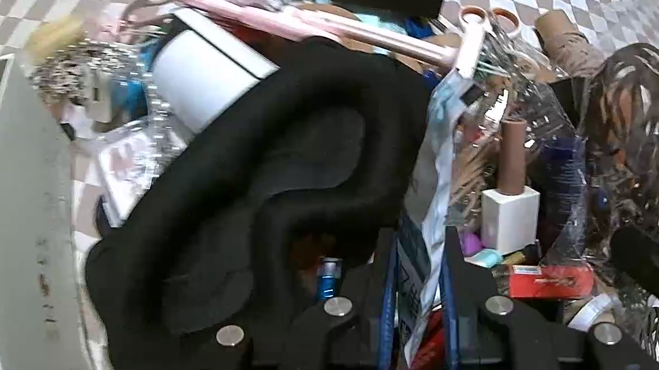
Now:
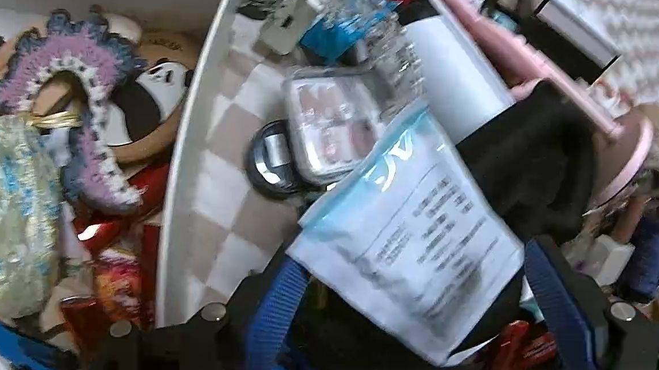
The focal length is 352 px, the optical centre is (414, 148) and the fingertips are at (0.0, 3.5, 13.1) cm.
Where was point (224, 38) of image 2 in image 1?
[49, 137]
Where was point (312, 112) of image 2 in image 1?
[122, 170]
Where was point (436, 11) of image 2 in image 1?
[188, 26]
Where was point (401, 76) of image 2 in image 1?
[152, 108]
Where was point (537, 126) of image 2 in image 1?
[269, 101]
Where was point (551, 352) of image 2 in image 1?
[435, 357]
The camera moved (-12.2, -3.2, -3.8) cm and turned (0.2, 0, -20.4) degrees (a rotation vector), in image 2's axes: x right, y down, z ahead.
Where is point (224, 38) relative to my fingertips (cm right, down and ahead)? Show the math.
Same point in image 1: (49, 137)
Lens distortion: too large to triangulate
Depth ≈ 14.8 cm
Right of the camera ≈ -9.3 cm
Down from the camera ≈ -5.4 cm
From the fingertips = (right, down, depth) − fingertips = (-9.3, -5.4, 14.8) − (0.0, 3.5, 13.1) = (-9.3, -8.9, 1.7) cm
Between the fingers? no
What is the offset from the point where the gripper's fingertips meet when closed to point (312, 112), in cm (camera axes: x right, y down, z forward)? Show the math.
Same point in image 1: (122, 170)
Lens distortion: too large to triangulate
Depth ≈ 20.8 cm
Right of the camera ≈ -6.2 cm
Down from the camera ≈ -2.2 cm
From the fingertips = (right, down, depth) − fingertips = (-6.2, -2.2, 20.8) − (0.0, 3.5, 13.1) = (-6.2, -5.7, 7.7) cm
Between the fingers? no
